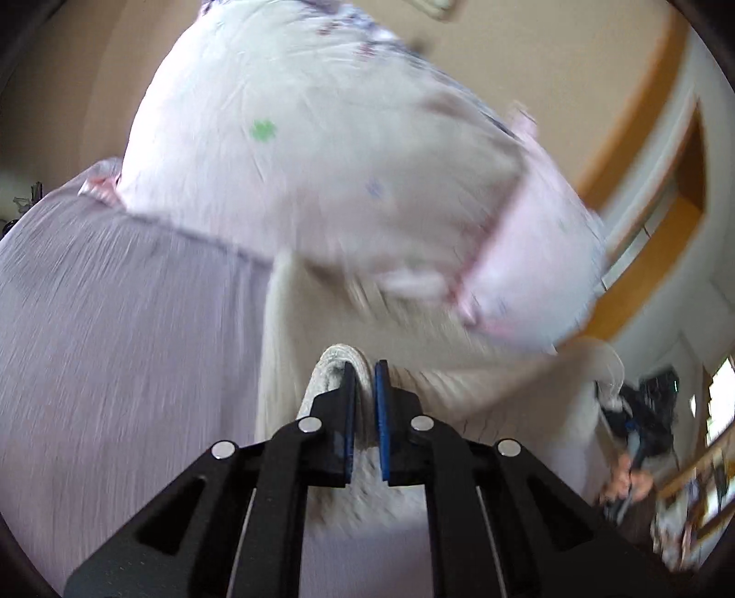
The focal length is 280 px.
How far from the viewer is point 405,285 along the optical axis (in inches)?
16.19

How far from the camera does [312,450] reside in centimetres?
6.9

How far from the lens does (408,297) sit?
1.392 feet

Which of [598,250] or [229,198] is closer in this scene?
[229,198]

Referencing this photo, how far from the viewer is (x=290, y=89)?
240 mm

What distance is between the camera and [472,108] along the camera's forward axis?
1.067 ft

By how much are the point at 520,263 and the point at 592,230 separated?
266 millimetres

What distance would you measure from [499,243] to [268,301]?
40.1 centimetres

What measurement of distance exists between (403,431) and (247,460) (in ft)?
0.153

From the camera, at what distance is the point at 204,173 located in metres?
0.255

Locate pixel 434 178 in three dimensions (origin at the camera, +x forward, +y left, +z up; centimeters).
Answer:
(33.3, -8.7, 15.7)

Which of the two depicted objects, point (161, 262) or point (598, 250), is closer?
point (161, 262)

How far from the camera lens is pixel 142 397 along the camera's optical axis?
0.483ft

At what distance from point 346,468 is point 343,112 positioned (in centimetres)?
32.4

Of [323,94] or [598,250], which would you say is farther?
[598,250]

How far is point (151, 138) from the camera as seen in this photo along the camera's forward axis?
0.224 metres

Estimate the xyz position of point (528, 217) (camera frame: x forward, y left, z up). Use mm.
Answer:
(443, -298, 151)
